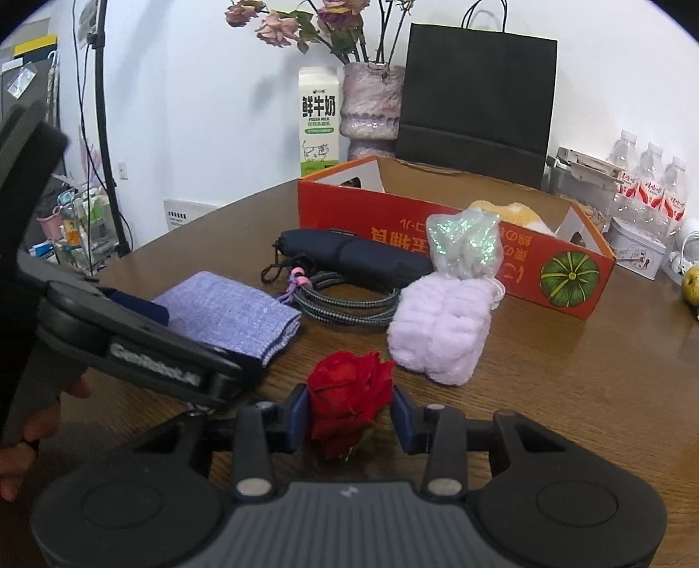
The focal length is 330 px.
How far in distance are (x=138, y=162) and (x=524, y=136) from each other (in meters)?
1.396

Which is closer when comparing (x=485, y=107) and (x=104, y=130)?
(x=485, y=107)

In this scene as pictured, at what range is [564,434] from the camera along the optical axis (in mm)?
161

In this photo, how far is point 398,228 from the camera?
300 millimetres

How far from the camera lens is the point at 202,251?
34.3 centimetres

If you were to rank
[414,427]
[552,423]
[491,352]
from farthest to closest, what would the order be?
[491,352], [552,423], [414,427]

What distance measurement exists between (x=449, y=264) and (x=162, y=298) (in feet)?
0.786

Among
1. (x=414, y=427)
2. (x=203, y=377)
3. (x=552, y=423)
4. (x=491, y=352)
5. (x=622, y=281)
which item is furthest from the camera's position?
(x=622, y=281)

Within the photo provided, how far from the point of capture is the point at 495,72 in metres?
0.359

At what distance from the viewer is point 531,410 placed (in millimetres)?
179

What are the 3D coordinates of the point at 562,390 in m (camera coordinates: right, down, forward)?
(0.150, 0.053, 0.191)

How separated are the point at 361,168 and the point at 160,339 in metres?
0.409

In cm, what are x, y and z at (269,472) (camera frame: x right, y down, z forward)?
(-1.7, 3.3, 6.2)

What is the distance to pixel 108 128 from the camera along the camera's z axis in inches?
40.78

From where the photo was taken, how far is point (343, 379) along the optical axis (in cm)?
13.2

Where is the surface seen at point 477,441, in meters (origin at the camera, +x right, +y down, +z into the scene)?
(0.038, 0.038, 0.087)

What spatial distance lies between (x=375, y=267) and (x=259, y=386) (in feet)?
0.414

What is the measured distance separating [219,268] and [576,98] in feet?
2.123

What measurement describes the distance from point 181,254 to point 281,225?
133 mm

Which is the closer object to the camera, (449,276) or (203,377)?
(203,377)

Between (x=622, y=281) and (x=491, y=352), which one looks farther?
(x=622, y=281)

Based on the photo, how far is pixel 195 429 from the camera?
7.6cm

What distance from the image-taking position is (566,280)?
24.9 centimetres
